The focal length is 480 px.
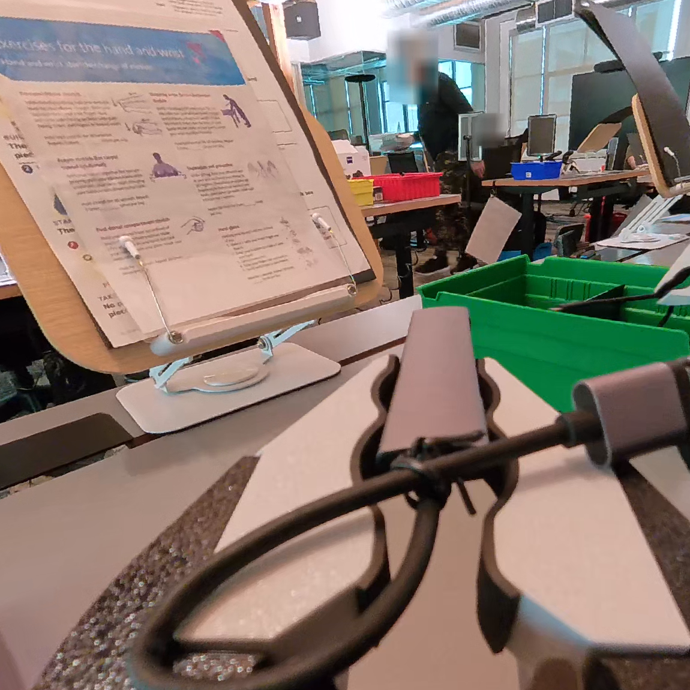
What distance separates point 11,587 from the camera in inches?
13.07

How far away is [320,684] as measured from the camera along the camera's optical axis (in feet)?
0.186

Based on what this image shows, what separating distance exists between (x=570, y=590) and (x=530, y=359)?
40.5 centimetres

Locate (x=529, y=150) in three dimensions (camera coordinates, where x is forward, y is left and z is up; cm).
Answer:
(423.0, -165.2, 162.5)

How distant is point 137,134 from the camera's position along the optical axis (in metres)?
0.500

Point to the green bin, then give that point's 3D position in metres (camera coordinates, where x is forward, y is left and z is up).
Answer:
[513,343], at (0.445, -0.166, -0.002)

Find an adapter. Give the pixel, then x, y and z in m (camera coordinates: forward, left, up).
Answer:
(681, 399), at (0.083, -0.066, -0.011)

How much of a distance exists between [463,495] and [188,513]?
265 mm

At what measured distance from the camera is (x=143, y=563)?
77mm

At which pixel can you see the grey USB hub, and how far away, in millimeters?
(435, 349), 136 millimeters

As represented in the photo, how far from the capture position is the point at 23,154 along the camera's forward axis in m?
0.449

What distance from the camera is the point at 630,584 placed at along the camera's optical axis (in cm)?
6.0

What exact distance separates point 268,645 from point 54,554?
1.195ft

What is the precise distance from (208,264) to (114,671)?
1.474 feet

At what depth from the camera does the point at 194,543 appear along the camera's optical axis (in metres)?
0.079

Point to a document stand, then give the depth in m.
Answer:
(15, 234), 0.428 m

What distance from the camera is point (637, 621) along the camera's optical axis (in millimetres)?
55

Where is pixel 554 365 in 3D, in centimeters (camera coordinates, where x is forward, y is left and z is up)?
(41.6, -19.5, -2.1)
